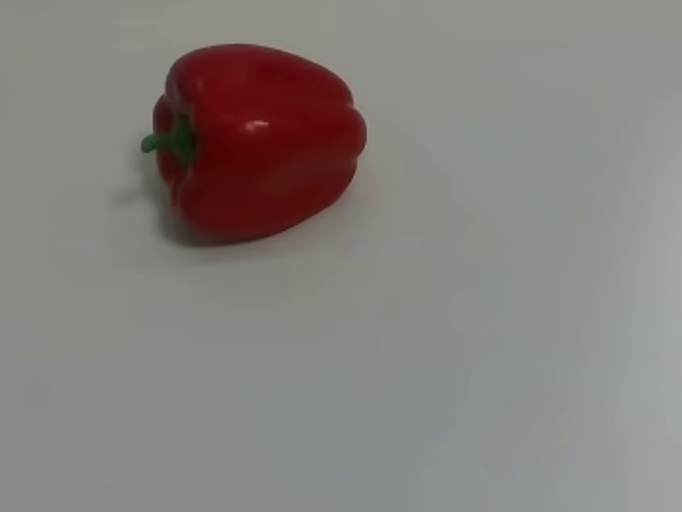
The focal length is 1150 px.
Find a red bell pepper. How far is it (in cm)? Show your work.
Location: (258, 138)
Opposite edges: (163, 181), (345, 84)
Apparent span = sqrt((345 - 163)**2 + (181 - 84)**2) = 206 px
Actual span ~ 9.1 cm
Distance = focal length * actual span / apparent span = 1150 * 9.1 / 206 = 50.8 cm
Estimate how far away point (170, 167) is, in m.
0.51
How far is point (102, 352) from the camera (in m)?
0.48
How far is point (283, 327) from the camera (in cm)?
49.5
